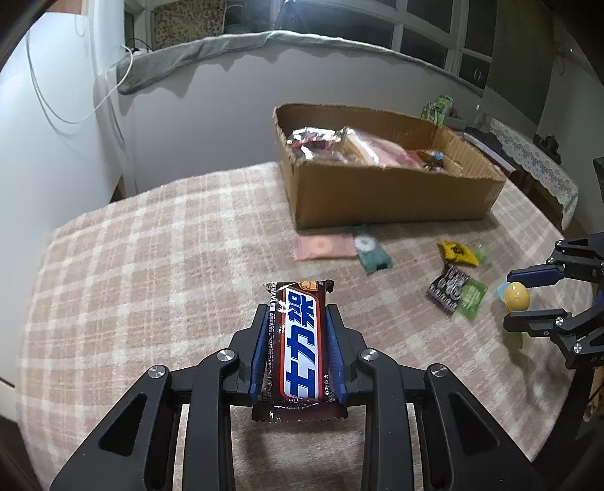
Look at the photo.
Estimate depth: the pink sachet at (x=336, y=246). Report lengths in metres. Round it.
0.18m
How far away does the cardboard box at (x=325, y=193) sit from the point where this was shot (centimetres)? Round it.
17cm
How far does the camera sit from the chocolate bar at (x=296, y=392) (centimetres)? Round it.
8cm
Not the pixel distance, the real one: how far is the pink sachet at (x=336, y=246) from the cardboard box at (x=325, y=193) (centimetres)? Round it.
4cm
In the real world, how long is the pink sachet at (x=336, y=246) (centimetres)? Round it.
5cm
